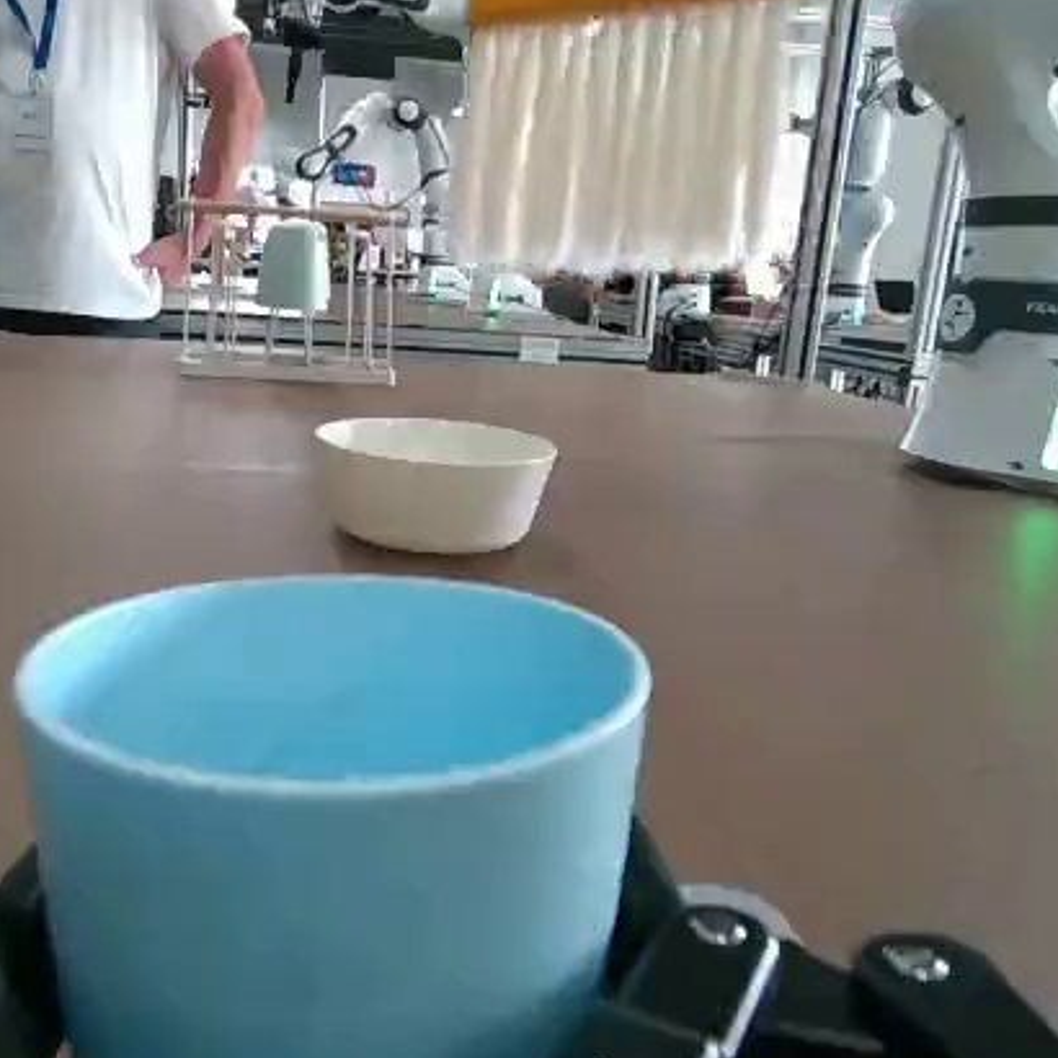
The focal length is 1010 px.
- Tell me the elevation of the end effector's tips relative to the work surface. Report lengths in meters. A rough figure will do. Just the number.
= 0.05
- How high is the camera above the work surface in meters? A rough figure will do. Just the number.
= 0.13
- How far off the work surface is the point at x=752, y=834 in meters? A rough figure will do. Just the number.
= 0.00
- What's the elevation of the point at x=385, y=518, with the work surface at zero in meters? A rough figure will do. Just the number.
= 0.02
